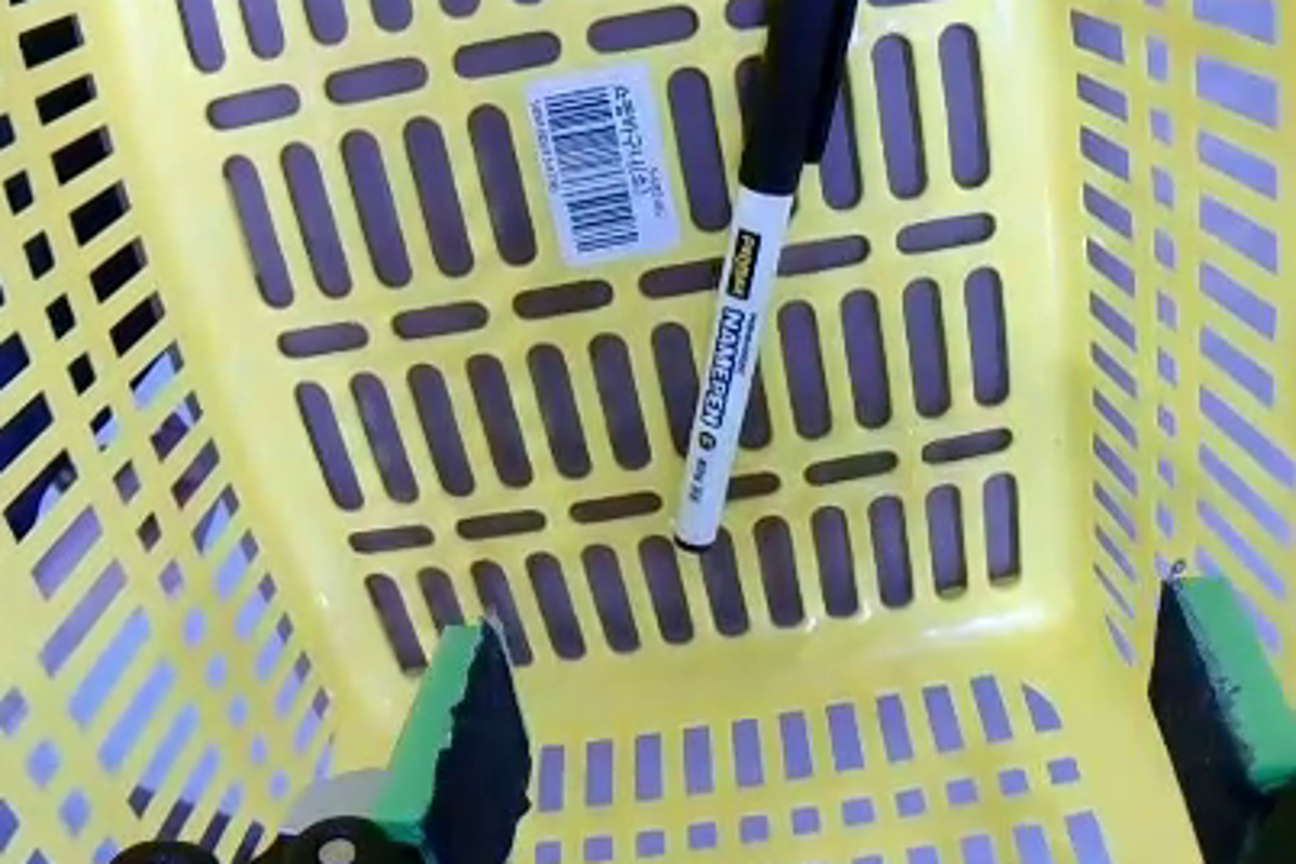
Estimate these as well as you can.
### The length of the small white label is what?
1. 66 mm
2. 39 mm
2

### How far should the jaws open to grab the small white label?
1. 8 mm
2. 24 mm
3. 14 mm
4. 42 mm
2

### Camera distance of the small white label?
1. 231 mm
2. 48 mm
3. 105 mm
1

